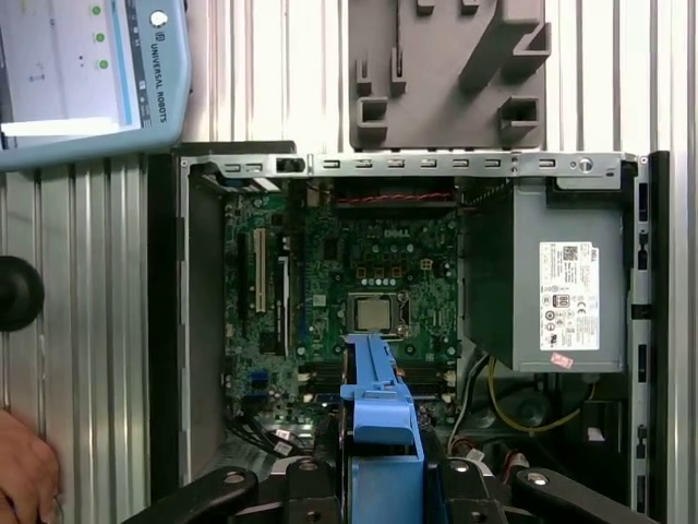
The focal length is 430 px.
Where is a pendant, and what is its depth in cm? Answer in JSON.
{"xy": [87, 76], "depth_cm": 44.0}
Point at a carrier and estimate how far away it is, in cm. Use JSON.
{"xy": [376, 419], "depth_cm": 13.0}
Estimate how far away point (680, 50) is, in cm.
45.7
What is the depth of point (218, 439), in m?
0.428
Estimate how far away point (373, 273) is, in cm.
44.8
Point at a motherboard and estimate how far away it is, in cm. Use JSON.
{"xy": [371, 273], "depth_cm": 44.8}
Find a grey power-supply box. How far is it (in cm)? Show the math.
Pixel: (545, 289)
Edge pixels: (546, 185), (546, 371)
Size in pixels = 371 - 185 = 186 px
Physical size ~ 13.3 cm
Distance = focal length * physical size / size in pixels = 430 * 13.3 / 186 = 30.7 cm
